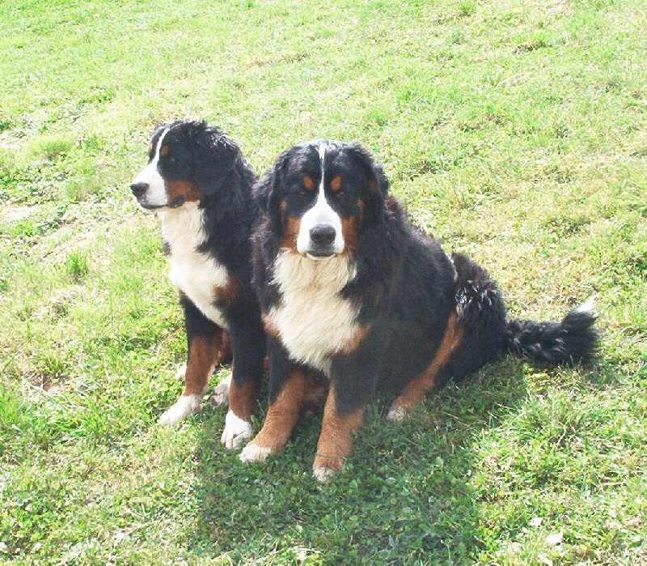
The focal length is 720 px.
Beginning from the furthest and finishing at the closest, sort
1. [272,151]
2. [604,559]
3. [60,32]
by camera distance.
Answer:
1. [60,32]
2. [272,151]
3. [604,559]

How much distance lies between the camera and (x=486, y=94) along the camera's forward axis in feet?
23.9

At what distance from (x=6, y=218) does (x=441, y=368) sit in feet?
15.4

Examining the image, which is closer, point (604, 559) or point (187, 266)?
point (604, 559)

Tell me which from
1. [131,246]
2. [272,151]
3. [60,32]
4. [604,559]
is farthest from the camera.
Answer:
[60,32]

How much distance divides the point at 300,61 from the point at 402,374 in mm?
6735

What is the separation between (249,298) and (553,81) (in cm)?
492

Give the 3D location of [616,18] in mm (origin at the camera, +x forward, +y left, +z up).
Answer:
(8750, -3566, 3216)

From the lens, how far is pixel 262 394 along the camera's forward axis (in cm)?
411

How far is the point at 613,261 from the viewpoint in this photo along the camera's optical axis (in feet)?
14.9

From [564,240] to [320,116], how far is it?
3.43 metres

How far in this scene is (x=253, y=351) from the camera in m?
3.89

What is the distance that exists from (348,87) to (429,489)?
6.00 metres

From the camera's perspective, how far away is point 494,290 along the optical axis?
4008 millimetres

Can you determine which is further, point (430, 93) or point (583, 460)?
point (430, 93)

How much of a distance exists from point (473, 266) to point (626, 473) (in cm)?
149

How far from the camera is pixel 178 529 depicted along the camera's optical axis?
129 inches

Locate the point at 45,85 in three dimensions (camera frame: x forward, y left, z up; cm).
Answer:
(1023, 395, 281)

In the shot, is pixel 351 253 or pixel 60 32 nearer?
pixel 351 253

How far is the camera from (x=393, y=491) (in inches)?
126

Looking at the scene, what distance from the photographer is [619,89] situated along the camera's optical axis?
691 cm

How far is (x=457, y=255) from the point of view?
4258 mm

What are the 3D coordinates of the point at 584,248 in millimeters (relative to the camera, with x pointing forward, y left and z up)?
(4707, -1706, 228)
